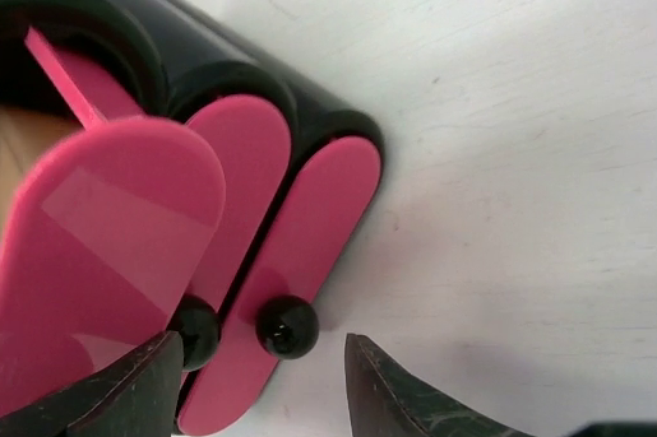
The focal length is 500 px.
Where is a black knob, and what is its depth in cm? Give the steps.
Position in the image: (286, 326)
Opposite edges: (255, 328), (318, 328)
Size in the image = 318 - 255 = 63 px
Actual size ≈ 2.9 cm
Depth = focal length * actual size / size in the image = 500 * 2.9 / 63 = 23.0 cm
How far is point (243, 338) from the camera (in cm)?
24.2
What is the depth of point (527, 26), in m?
0.19
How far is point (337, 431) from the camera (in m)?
0.26
